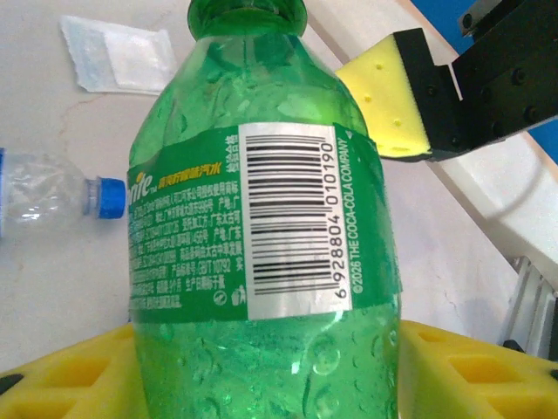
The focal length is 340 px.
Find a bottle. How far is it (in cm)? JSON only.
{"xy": [264, 301], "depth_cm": 5.4}
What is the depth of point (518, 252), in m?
0.604
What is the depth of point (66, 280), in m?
0.236
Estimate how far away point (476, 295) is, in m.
0.465
